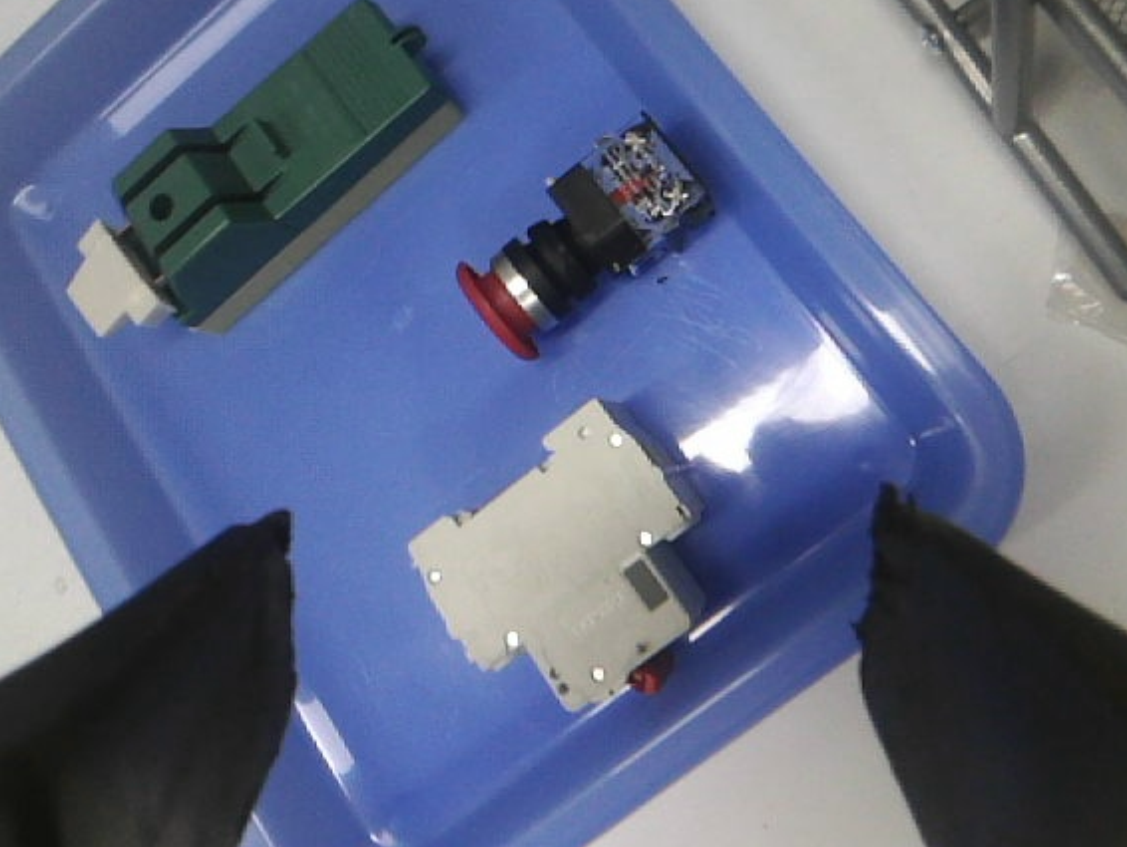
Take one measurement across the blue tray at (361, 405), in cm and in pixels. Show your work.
Physical span ~ 26.1 cm
Edges: (87, 579), (756, 107)
Apparent span = sqrt((756 - 87)**2 + (579 - 107)**2) = 819 px
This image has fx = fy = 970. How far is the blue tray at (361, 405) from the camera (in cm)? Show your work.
Depth = focal length * physical span / apparent span = 970 * 26.1 / 819 = 30.9 cm
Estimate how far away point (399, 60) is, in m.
0.311
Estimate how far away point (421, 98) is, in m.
0.309
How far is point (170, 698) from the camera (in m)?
0.082
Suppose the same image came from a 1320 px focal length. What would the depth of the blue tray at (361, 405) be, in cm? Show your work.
Depth = focal length * physical span / apparent span = 1320 * 26.1 / 819 = 42.1 cm
